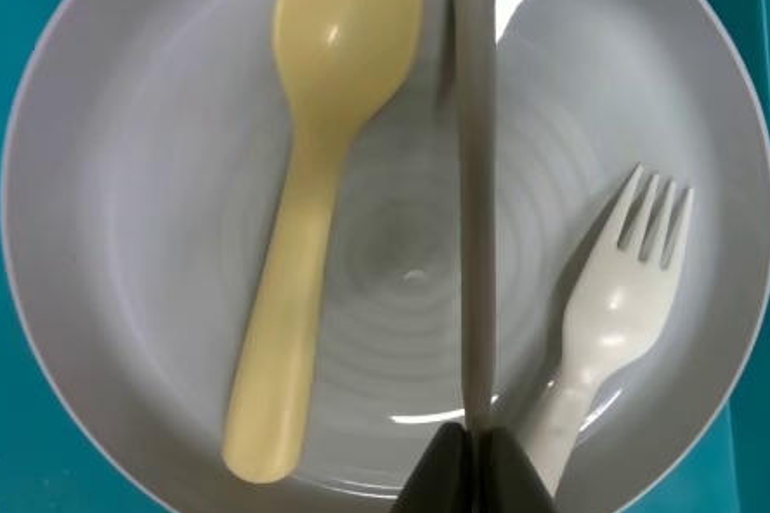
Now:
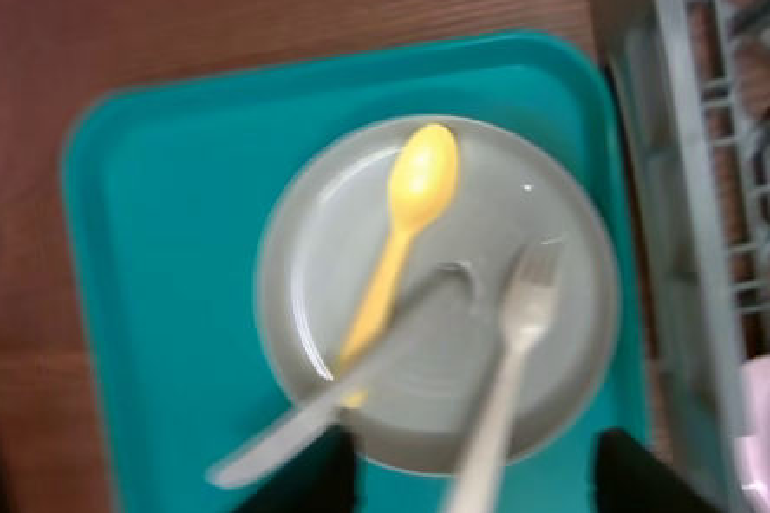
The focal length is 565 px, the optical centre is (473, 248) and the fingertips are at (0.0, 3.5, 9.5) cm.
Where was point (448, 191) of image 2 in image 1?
[409, 39]
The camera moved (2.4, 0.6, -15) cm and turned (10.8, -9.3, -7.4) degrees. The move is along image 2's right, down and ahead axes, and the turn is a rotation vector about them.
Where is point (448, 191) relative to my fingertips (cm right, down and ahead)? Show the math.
Match in image 1: (409, 39)
Lens distortion: small
Without the rotation = (409, 39) rotated by (-10.8, 9.3, 7.4) degrees = (521, 153)
Shift in x = 521 - 448 = 73 px
Pixels from centre = 521 - 473 = 48 px
Depth = (focal length · move right - pixels from centre · move ahead) / shift = (565 · 2.4 - 48 · (-15)) / 73 = (1356 - (-720)) / 73 = 2076 / 73 = 28.4 cm
Right of the camera = (x - centre x) · depth / focal length = (448 - 473) · 28.4 / 565 = -1.3 cm
Down from the camera = (y - centre y) · depth / focal length = (191 - 248) · 28.4 / 565 = -2.9 cm
From the fingertips = (right, down, depth) - fingertips = (-1.3, -2.9, 28.4) - (0.0, 3.5, 9.5) = (-1.3, -6.4, 18.9) cm
Between the fingers? no
